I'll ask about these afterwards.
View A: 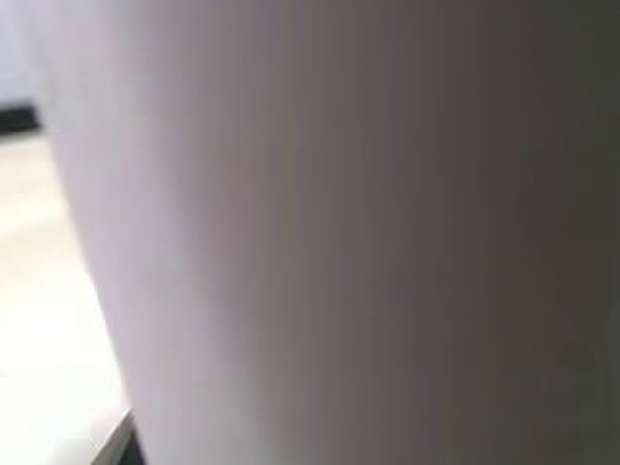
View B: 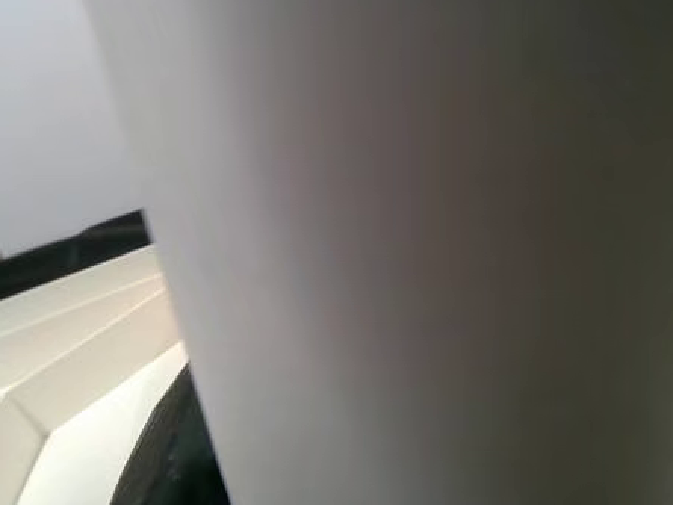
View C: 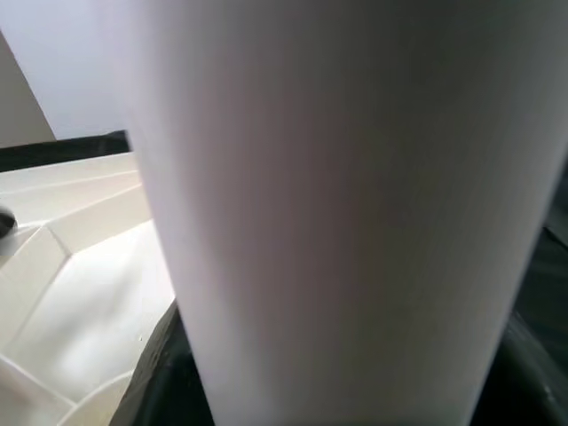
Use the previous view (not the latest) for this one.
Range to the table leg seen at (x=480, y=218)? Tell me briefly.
43 mm, roughly.
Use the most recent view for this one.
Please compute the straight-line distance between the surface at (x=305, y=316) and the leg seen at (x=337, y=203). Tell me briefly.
Just about 18 mm.
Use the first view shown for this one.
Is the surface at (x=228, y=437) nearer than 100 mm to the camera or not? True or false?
True
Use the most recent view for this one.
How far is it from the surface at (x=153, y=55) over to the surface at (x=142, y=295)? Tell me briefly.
Close to 188 mm.
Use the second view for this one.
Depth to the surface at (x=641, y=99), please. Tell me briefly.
Maybe 39 mm.
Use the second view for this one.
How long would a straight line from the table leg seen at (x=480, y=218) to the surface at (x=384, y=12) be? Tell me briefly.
Around 16 mm, point to point.
